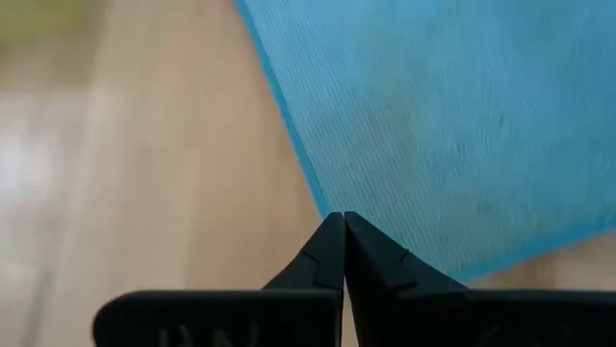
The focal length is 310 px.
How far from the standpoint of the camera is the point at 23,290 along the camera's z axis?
0.620 feet

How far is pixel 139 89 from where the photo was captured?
0.19 m

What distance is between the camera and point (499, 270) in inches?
4.83

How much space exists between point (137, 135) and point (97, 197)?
4.4cm

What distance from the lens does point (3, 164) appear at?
0.22 m

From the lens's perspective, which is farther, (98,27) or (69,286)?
(98,27)

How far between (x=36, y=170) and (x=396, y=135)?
0.23 m

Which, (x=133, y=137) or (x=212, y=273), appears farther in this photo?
(x=133, y=137)

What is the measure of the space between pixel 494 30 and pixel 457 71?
0.082ft

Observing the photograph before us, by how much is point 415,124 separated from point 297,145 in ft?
0.19

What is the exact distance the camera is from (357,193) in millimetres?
143

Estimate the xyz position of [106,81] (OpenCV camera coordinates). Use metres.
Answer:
(-0.135, -0.063, 0.203)

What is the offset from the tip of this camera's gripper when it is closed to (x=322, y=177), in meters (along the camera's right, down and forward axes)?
(-0.004, -0.019, 0.040)

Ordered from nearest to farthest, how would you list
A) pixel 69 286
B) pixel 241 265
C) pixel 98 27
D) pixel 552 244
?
pixel 552 244 < pixel 241 265 < pixel 69 286 < pixel 98 27

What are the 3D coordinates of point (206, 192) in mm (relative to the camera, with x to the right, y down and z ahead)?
(-56, 8, 167)

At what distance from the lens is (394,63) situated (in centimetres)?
15.0

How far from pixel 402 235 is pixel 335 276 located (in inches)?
3.10

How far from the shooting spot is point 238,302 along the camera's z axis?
0.04 m

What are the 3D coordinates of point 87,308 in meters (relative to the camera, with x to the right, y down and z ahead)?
(-0.126, 0.074, 0.174)

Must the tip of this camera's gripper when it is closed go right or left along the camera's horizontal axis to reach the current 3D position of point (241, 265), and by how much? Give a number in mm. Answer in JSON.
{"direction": "left", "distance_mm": 44}

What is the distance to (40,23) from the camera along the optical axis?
219mm

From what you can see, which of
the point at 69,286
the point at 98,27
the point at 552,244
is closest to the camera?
the point at 552,244

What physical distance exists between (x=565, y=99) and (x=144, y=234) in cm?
21.3

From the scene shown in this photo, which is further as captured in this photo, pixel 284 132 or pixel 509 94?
pixel 284 132

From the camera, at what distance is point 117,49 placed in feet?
0.68

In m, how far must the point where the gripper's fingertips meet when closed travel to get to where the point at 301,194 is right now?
0.04

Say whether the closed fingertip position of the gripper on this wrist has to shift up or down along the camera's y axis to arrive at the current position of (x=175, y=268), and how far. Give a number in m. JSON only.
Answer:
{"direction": "down", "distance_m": 0.029}
